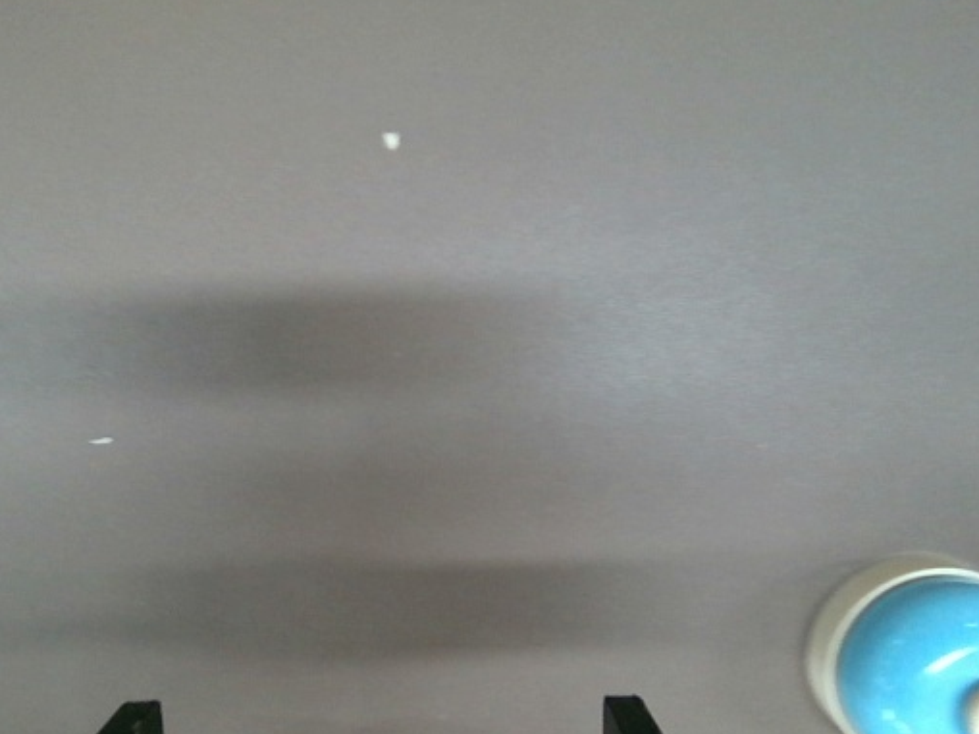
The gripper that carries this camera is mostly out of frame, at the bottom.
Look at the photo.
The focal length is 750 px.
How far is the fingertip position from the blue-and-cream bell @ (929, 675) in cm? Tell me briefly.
About 14.8 centimetres from the blue-and-cream bell @ (929, 675).
